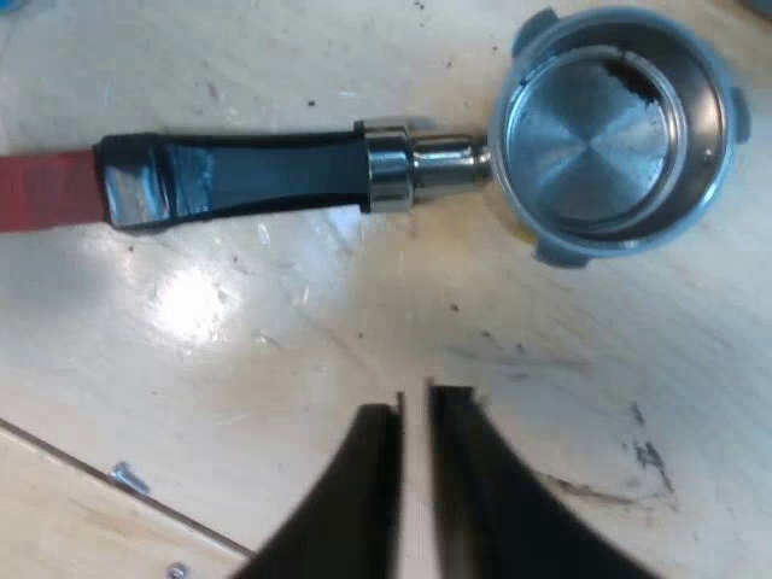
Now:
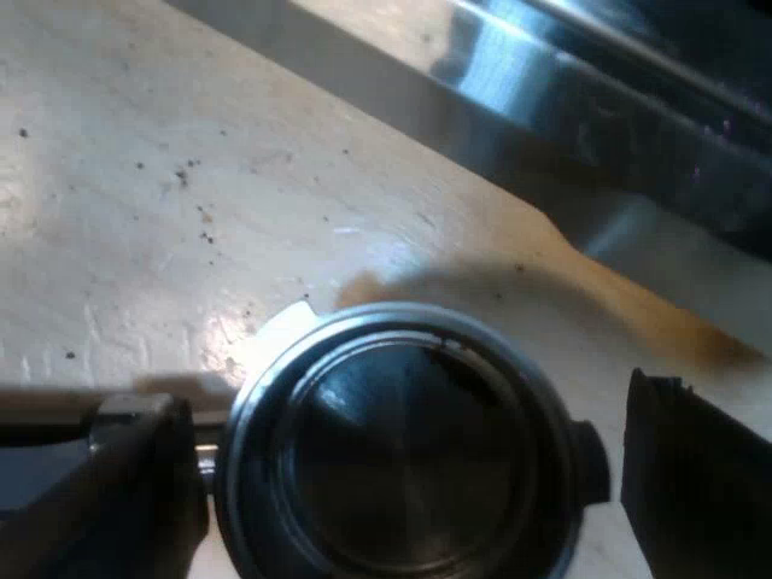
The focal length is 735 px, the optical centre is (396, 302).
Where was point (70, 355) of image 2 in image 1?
[311, 103]
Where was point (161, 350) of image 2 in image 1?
[383, 96]
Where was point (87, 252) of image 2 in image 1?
[325, 20]
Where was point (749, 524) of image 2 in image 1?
out of view
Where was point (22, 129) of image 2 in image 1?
out of view
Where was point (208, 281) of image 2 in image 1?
[420, 40]
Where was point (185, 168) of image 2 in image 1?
out of view
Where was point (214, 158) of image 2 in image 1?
out of view
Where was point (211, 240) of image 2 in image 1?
[423, 7]
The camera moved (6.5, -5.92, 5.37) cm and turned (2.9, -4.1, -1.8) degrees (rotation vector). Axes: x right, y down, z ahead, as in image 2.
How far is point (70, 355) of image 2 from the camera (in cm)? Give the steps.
Match in image 1: (311, 103)
Lens distortion: small
Corrected for the turn = (311, 103) rotated by (-2.9, 4.1, 1.8) degrees = (370, 142)
Shift in x = 370 - 70 = 300 px
Pixels from centre = 370 - 396 = -26 px
Depth = (focal length × move right - pixels from centre × move ahead) / shift = (735 × 6.5 - (-26) × 5.37) / 300 = (4777.5 - (-139.62)) / 300 = 4917.12 / 300 = 16.4 cm
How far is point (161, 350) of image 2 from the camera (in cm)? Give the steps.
Match in image 1: (383, 96)
Lens distortion: small
Corrected for the turn = (383, 96) rotated by (-2.9, 4.1, 1.8) degrees = (441, 136)
Shift in x = 441 - 161 = 280 px
Pixels from centre = 441 - 396 = 45 px
Depth = (focal length × move right - pixels from centre × move ahead) / shift = (735 × 6.5 - 45 × 5.37) / 280 = (4777.5 - 241.65) / 280 = 4535.85 / 280 = 16.2 cm
